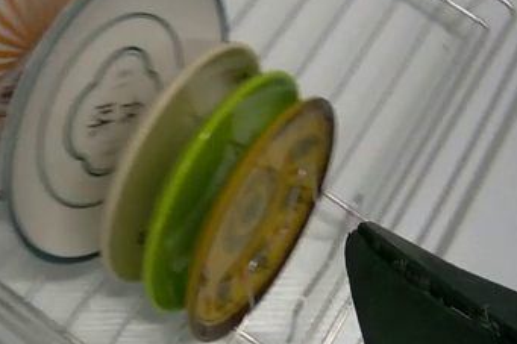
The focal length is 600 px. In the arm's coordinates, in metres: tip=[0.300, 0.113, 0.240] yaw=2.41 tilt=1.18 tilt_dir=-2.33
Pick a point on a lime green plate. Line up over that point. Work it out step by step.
Lime green plate: at (213, 153)
Going straight down, the gripper lands at: (146, 291)
Offset right in the picture: about 0.031 m
Offset up in the picture: about 0.060 m
Picture right, in the arm's axes = (cos(yaw), sin(yaw)) = (cos(2.41), sin(2.41)) = (-0.744, 0.668)
Picture up, in the arm's axes = (-sin(yaw), cos(yaw)) = (-0.668, -0.744)
Move = offset right * picture right + offset up * picture up = 0.031 * (-0.744, 0.668) + 0.060 * (-0.668, -0.744) = (-0.063, -0.024) m
Target = tip + move = (0.300, 0.113) + (-0.063, -0.024) = (0.237, 0.089) m
Distance to move = sqrt((-0.063)^2 + (-0.024)^2) = 0.067 m
Lined up to begin with (within 0.02 m)? 0.067 >= 0.02, so no
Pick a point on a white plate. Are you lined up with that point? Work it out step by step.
White plate: at (152, 15)
Going straight down, the gripper lands at: (146, 291)
Offset right in the picture: about 0.002 m
Offset up in the picture: about 0.137 m
Picture right, in the arm's axes = (cos(yaw), sin(yaw)) = (cos(2.41), sin(2.41)) = (-0.744, 0.668)
Picture up, in the arm's axes = (-sin(yaw), cos(yaw)) = (-0.668, -0.744)
Move = offset right * picture right + offset up * picture up = 0.002 * (-0.744, 0.668) + 0.137 * (-0.668, -0.744) = (-0.093, -0.101) m
Target = tip + move = (0.300, 0.113) + (-0.093, -0.101) = (0.207, 0.012) m
Distance to move = sqrt((-0.093)^2 + (-0.101)^2) = 0.137 m
Lined up (within 0.02 m)? 0.137 >= 0.02, so no
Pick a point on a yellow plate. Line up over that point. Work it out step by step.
Yellow plate: at (260, 214)
Going straight down, the gripper lands at: (146, 291)
Offset right in the picture: about 0.063 m
Offset up in the picture: about 0.043 m
Picture right, in the arm's axes = (cos(yaw), sin(yaw)) = (cos(2.41), sin(2.41)) = (-0.744, 0.668)
Picture up, in the arm's axes = (-sin(yaw), cos(yaw)) = (-0.668, -0.744)
Move = offset right * picture right + offset up * picture up = 0.063 * (-0.744, 0.668) + 0.043 * (-0.668, -0.744) = (-0.076, 0.010) m
Target = tip + move = (0.300, 0.113) + (-0.076, 0.010) = (0.224, 0.123) m
Distance to move = sqrt((-0.076)^2 + 0.010^2) = 0.077 m
Lined up to begin with (within 0.02 m)? 0.077 >= 0.02, so no
